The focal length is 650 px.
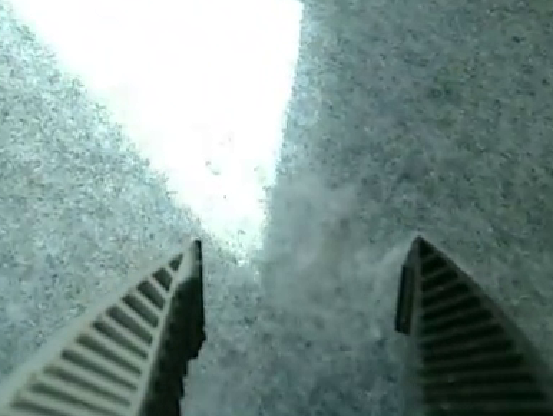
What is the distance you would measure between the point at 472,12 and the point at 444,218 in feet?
0.362

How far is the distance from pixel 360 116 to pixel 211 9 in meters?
0.081

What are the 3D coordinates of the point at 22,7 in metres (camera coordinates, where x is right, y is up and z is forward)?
(-0.106, 0.083, 0.265)

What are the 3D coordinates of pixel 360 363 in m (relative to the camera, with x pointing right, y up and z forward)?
(0.029, -0.054, 0.229)

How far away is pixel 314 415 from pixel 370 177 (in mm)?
93

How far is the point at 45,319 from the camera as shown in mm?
218

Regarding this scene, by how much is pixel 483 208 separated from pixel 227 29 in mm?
131

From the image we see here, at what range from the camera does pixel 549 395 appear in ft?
0.276

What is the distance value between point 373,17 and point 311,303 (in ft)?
0.451

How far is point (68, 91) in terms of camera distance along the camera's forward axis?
253 mm

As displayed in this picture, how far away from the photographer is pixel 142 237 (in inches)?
9.21

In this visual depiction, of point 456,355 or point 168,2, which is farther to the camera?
point 168,2

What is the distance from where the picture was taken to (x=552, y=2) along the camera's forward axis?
313mm

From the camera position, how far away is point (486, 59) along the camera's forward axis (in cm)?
29.2

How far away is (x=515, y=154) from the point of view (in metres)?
0.275

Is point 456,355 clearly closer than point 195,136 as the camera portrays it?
Yes

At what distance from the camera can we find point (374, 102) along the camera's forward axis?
0.893 ft

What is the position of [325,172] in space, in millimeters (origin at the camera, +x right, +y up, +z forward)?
(20, 14, 255)

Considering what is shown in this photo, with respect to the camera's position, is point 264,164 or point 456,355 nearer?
point 456,355

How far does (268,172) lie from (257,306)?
0.053 meters

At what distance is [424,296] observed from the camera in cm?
10.7
